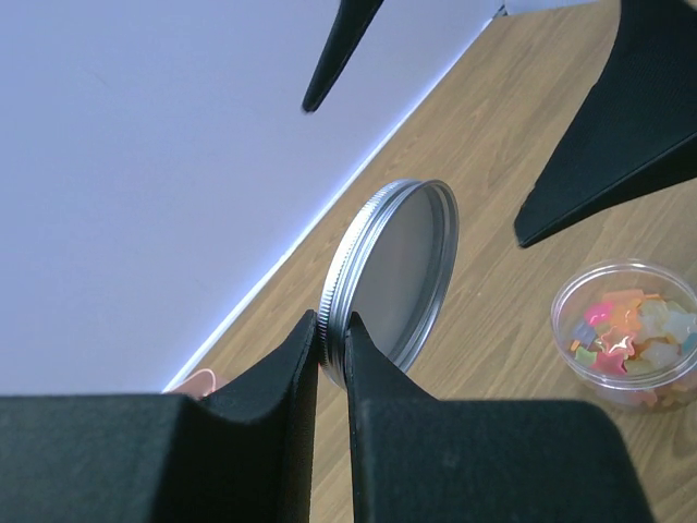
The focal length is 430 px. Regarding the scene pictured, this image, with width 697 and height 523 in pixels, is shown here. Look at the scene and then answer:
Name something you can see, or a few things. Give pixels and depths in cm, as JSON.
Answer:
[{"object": "metal lid", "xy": [398, 267], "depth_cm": 16.9}]

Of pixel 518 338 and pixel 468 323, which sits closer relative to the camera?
pixel 518 338

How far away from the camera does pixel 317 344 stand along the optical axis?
111 millimetres

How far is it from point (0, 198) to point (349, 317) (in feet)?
1.789

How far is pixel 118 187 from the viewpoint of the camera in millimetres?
538

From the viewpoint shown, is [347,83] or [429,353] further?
[347,83]

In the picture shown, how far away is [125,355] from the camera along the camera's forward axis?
622 mm

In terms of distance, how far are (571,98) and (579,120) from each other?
15.60 inches

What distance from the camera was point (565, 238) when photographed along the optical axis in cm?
38.2

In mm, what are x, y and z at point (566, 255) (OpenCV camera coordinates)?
(189, -10, 372)

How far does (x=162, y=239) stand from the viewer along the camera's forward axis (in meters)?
0.588

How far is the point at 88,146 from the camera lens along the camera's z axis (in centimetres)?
50.7

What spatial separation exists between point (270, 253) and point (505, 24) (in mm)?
514

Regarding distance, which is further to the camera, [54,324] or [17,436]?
[54,324]

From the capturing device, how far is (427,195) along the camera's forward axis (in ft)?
0.526

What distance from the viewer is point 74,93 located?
482 mm

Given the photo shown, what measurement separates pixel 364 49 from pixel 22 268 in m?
0.545

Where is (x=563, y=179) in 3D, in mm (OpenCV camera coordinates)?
(72, -30, 144)
